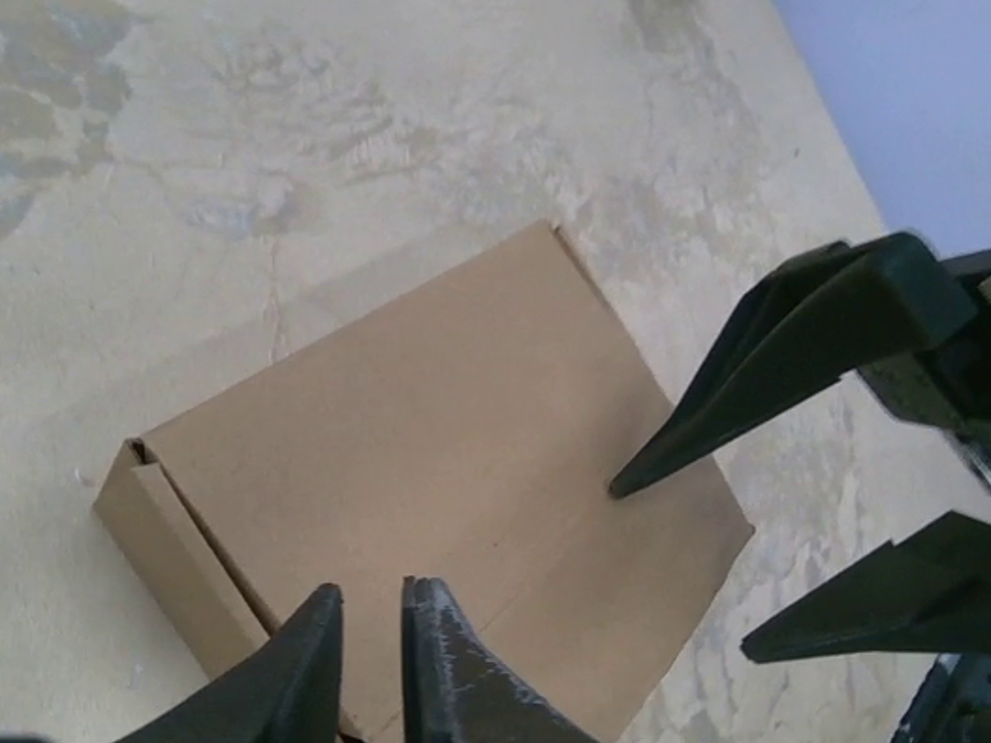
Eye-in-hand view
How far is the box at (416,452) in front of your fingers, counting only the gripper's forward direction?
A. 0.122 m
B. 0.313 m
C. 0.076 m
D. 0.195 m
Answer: C. 0.076 m
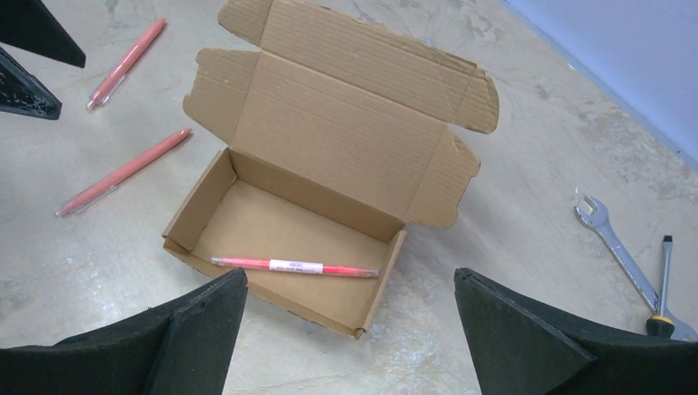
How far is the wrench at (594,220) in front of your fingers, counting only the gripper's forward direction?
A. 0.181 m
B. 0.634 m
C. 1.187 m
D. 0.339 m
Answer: A. 0.181 m
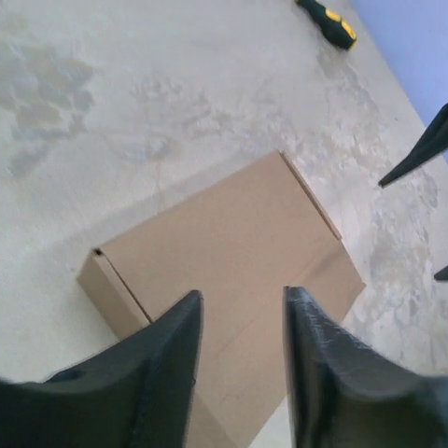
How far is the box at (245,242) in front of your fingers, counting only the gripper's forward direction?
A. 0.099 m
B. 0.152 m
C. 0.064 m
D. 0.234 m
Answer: A. 0.099 m
